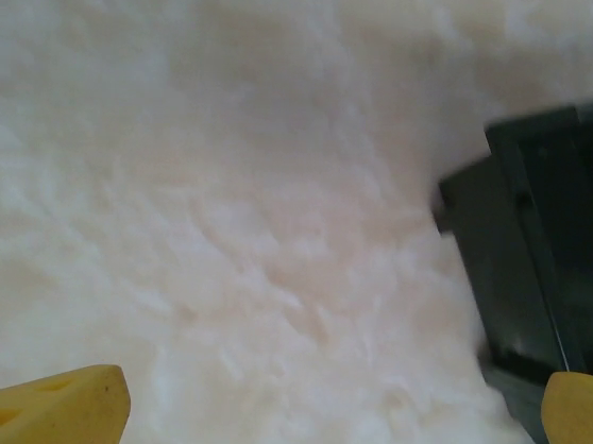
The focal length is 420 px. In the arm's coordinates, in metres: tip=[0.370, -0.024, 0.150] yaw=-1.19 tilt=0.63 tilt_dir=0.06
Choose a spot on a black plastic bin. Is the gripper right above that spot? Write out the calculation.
Black plastic bin: at (563, 220)
Where the gripper would land: (279, 334)
Error right in the picture ≈ 0.176 m
Error up in the picture ≈ 0.068 m
Picture right, in the arm's axes = (cos(yaw), sin(yaw)) = (cos(-1.19), sin(-1.19)) = (0.372, -0.928)
Picture up, in the arm's axes = (-sin(yaw), cos(yaw)) = (0.928, 0.372)
Move = error right × picture right + error up × picture up = 0.176 × (0.372, -0.928) + 0.068 × (0.928, 0.372) = (0.129, -0.138) m
New position = tip + move = (0.370, -0.024) + (0.129, -0.138) = (0.499, -0.162) m
Length of the move = √(0.129² + (-0.138)²) = 0.189 m
Lined up (within 0.02 m)? 0.189 ≥ 0.02, so no
